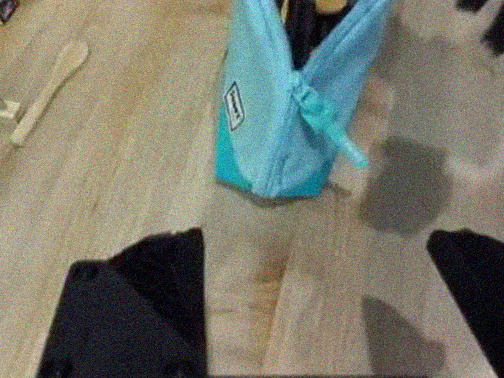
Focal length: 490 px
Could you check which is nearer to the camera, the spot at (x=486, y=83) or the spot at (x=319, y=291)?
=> the spot at (x=319, y=291)
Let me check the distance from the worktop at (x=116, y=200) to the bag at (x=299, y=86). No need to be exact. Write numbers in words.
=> one hundred sixty millimetres
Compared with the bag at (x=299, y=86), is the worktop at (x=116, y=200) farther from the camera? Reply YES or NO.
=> YES
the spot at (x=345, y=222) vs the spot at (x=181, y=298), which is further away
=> the spot at (x=345, y=222)
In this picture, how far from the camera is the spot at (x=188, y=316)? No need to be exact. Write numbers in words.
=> one hundred forty millimetres
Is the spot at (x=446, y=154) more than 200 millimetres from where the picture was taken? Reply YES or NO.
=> YES
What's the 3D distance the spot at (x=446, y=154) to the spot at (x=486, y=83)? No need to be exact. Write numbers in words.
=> seventy-six millimetres
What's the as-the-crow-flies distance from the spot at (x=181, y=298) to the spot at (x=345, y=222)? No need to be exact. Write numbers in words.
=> two hundred nineteen millimetres
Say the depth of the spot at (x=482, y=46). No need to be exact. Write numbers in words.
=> four hundred twenty-two millimetres
